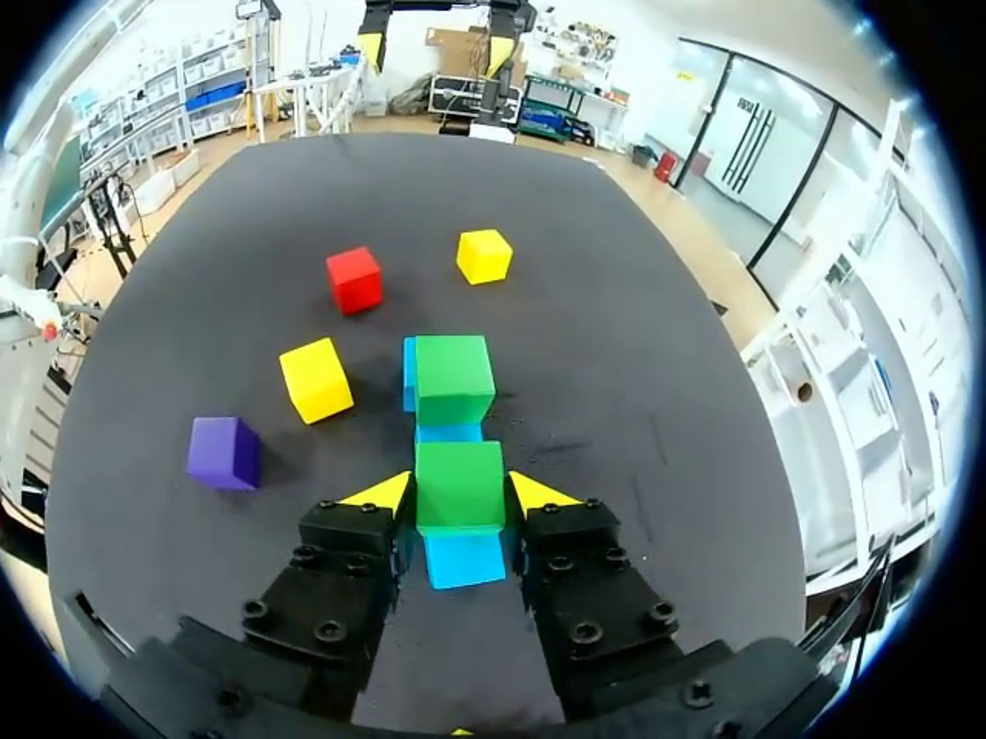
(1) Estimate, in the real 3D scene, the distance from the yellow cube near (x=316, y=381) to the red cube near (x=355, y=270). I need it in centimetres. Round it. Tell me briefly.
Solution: From the yellow cube near (x=316, y=381) to the red cube near (x=355, y=270) it is 8 centimeters.
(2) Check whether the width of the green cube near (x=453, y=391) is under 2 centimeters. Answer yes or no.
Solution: no
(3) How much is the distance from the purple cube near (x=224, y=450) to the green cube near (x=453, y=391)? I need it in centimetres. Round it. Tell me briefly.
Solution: From the purple cube near (x=224, y=450) to the green cube near (x=453, y=391) it is 11 centimeters.
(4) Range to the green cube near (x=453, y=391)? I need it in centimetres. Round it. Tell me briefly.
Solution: The distance from the camera to the green cube near (x=453, y=391) is 12 centimeters.
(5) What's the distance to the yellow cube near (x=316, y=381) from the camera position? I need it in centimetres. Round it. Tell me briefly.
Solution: The yellow cube near (x=316, y=381) appears at a camera distance of 15 centimeters.
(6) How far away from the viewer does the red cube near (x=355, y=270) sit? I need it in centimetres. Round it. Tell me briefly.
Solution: The red cube near (x=355, y=270) is at a depth of 20 centimeters.
